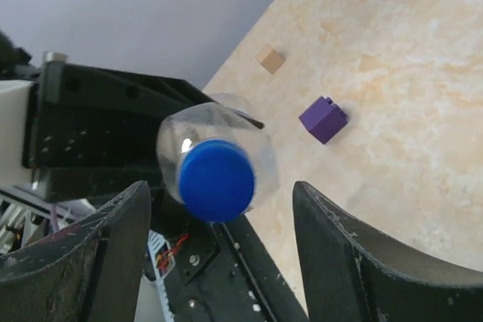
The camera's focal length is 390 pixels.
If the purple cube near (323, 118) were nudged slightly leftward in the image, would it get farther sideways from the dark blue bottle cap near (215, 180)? no
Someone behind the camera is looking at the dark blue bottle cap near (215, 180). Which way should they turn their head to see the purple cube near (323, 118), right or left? right
